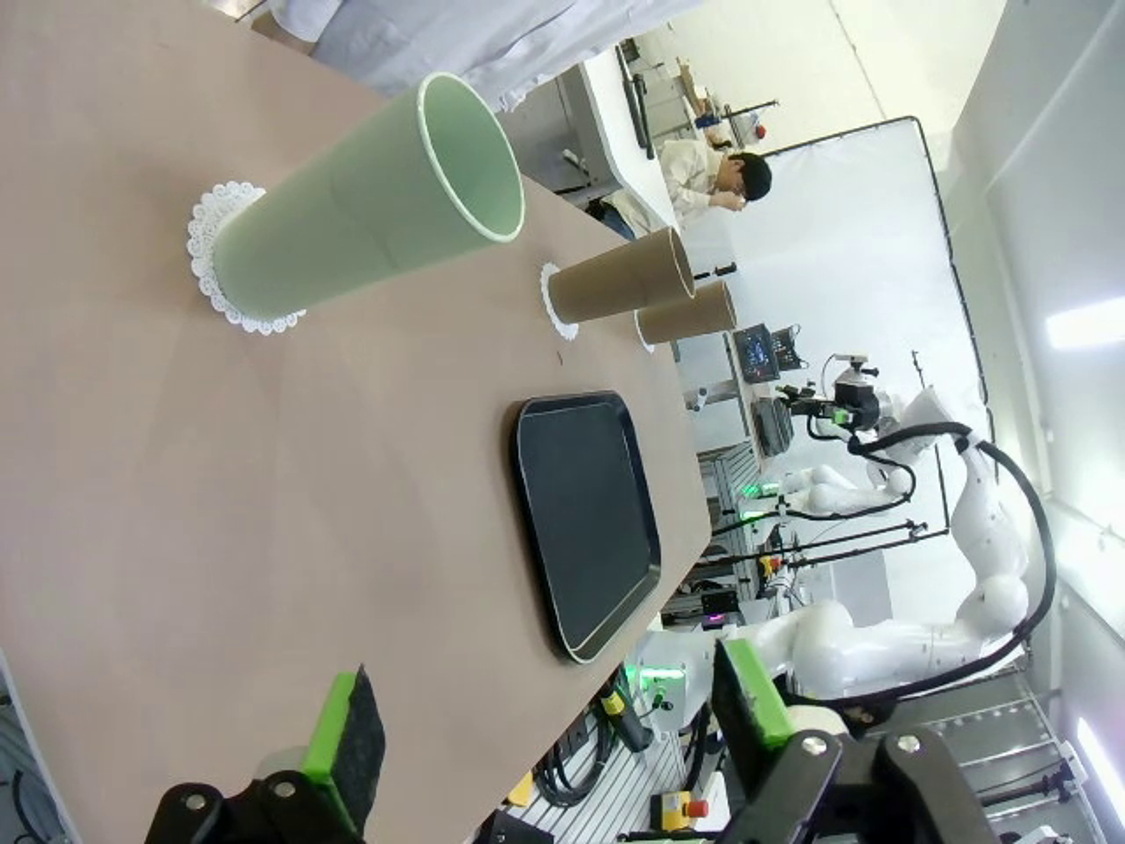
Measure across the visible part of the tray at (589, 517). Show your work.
Real size ≈ 26.8 cm
Edge pixels: (560, 395), (615, 632)
Size in the image = √((615 - 560)² + (632 - 395)²) = 243 px
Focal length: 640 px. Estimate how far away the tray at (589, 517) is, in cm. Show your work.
Distance = focal length · real size / size in the image = 640 · 26.8 / 243 = 70.6 cm
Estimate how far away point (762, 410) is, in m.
2.590
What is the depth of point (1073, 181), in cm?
231.1
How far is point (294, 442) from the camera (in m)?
0.344
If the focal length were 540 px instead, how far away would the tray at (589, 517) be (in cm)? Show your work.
Distance = focal length · real size / size in the image = 540 · 26.8 / 243 = 59.6 cm
